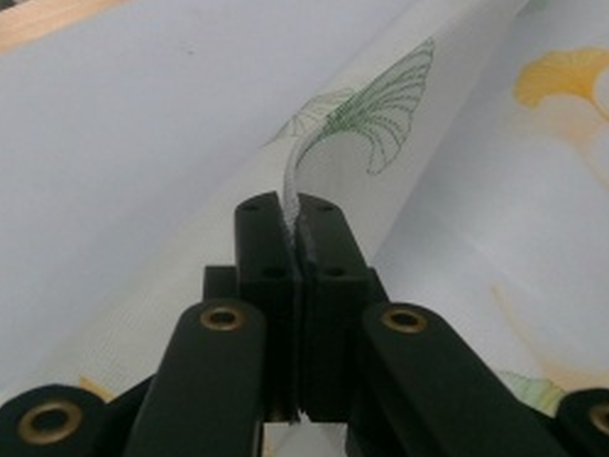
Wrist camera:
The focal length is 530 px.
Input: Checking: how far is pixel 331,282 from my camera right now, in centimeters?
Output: The estimated depth of pixel 331,282 from the camera is 8.5 centimeters.
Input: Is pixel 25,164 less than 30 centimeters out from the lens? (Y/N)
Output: Y.
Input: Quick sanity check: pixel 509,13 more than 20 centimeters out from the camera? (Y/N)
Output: Y.
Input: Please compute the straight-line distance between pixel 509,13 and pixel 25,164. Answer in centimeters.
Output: The Euclidean distance from pixel 509,13 to pixel 25,164 measures 23.4 centimeters.
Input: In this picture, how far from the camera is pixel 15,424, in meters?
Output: From the viewpoint of this photo, pixel 15,424 is 0.057 meters away.
